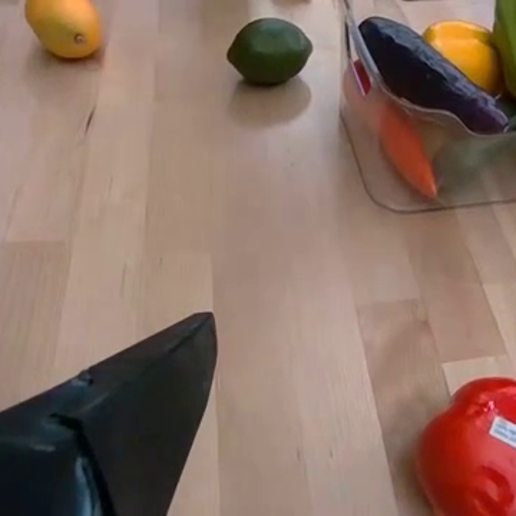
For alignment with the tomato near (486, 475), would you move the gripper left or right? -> right
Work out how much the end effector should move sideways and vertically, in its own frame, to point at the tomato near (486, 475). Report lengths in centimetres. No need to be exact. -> 6 centimeters to the right, 11 centimeters down
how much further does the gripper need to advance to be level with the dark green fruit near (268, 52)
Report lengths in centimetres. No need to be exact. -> 34 centimeters
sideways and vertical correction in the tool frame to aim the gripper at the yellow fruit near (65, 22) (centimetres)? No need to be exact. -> 24 centimeters to the left, 11 centimeters up
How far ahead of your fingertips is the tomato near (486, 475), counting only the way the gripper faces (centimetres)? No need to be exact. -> 6 centimeters
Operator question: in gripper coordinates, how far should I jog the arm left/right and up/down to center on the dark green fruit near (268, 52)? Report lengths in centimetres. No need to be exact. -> 6 centimeters to the left, 8 centimeters up
